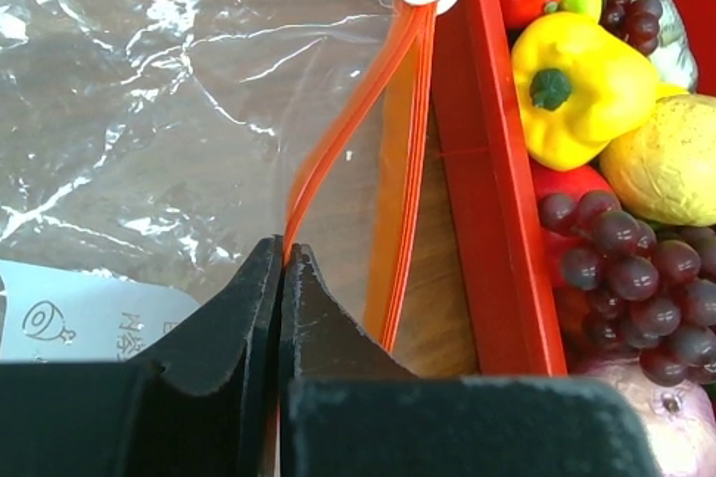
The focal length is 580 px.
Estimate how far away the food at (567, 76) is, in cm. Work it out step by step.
True size: about 6.7 cm
Endpoints: (531, 25), (611, 138)
Size in pixels = sqrt((611 - 531)^2 + (138 - 25)^2) = 138 px
Depth = focal length * true size / size in pixels = 580 * 6.7 / 138 = 28.2 cm
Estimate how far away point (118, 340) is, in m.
0.271
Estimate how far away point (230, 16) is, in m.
0.308
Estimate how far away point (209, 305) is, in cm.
9.9
